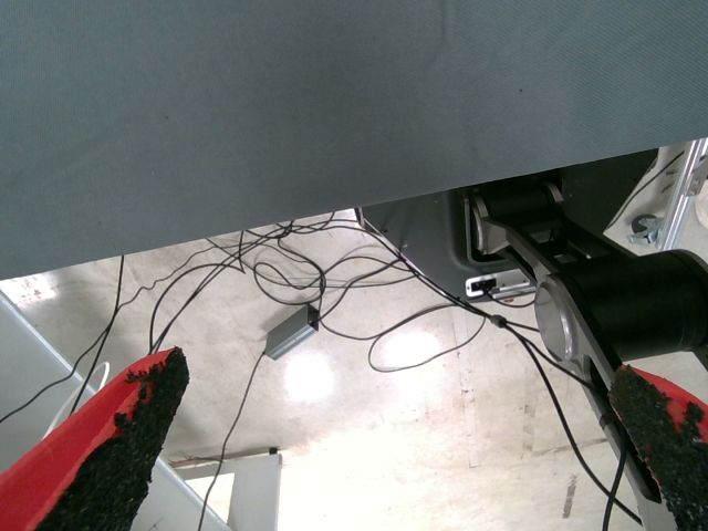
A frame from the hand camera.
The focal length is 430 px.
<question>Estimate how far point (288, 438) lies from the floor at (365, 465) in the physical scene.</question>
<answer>Around 0.40 m, point to point.</answer>
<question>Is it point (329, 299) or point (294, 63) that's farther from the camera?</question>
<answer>Point (329, 299) is deeper.</answer>
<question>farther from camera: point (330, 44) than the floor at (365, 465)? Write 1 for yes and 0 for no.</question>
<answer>0</answer>
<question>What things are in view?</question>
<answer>Grey surface, cables, small grey box, black and silver robot arm, red and black gripper fingers, pale floor.</answer>
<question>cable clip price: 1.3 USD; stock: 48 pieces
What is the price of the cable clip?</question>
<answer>1.3 USD</answer>
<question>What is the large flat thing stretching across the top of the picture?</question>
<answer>It is a plain grey surface with a straight lower edge.</answer>
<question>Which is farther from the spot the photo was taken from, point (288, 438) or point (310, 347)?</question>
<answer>I think point (288, 438).</answer>
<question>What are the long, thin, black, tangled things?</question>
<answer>They are black cables.</answer>
